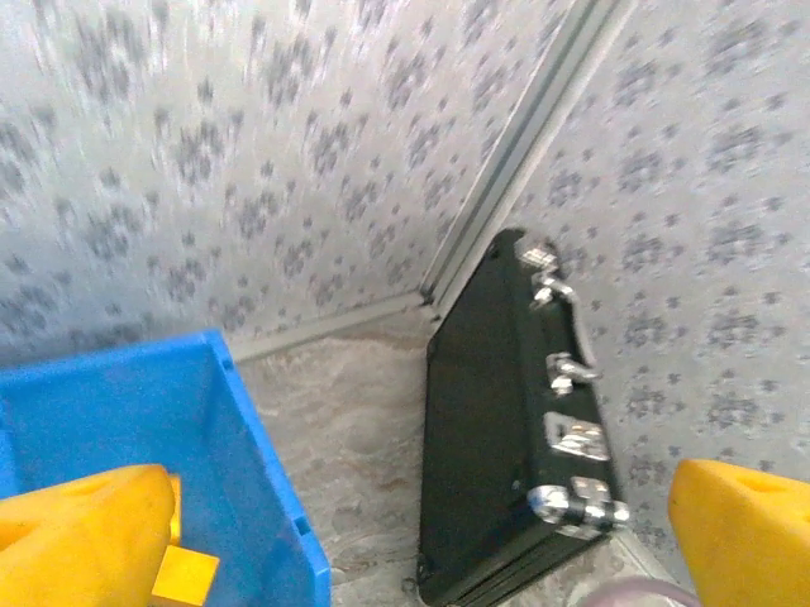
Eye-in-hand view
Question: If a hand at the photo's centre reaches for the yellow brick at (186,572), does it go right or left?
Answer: Left.

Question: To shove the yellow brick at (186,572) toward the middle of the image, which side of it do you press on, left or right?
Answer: Left.

